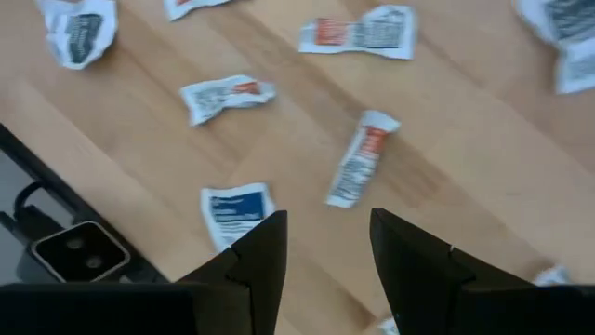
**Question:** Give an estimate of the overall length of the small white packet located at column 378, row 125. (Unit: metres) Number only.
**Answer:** 0.06

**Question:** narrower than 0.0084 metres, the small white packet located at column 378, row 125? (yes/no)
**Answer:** no

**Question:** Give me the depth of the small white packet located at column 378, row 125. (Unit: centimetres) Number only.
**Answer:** 17

